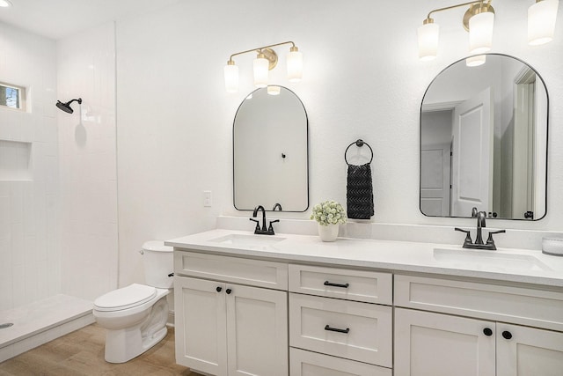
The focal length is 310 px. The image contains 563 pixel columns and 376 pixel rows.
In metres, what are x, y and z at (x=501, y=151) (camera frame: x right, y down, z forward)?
(1.19, -0.19, 1.69)

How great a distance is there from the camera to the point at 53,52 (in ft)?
10.6

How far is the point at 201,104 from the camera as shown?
8.23ft

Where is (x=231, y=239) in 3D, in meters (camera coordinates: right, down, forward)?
(-0.34, 0.36, 2.15)

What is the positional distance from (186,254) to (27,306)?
2.18 metres

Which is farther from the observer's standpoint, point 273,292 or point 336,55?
point 336,55

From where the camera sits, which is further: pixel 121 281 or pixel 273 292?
pixel 121 281

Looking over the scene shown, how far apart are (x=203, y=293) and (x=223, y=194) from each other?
0.82m

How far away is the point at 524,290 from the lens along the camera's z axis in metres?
1.20

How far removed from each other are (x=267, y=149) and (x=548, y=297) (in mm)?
1710

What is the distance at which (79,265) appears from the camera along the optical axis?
10.3 ft

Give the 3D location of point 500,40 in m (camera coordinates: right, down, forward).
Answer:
(1.17, -0.79, 1.67)

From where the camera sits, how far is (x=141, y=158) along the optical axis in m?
2.78

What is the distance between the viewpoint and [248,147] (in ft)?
7.68

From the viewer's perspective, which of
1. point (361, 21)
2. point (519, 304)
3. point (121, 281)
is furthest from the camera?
point (121, 281)

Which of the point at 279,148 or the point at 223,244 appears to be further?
the point at 279,148

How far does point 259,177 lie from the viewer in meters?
2.31

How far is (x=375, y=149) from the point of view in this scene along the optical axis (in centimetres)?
196

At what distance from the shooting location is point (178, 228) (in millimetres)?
2629

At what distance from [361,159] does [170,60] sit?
1.82 metres

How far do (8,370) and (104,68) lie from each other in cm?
251

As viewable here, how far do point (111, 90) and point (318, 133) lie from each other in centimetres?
207

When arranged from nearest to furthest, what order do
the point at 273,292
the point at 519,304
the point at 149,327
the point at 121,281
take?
the point at 519,304 → the point at 273,292 → the point at 149,327 → the point at 121,281
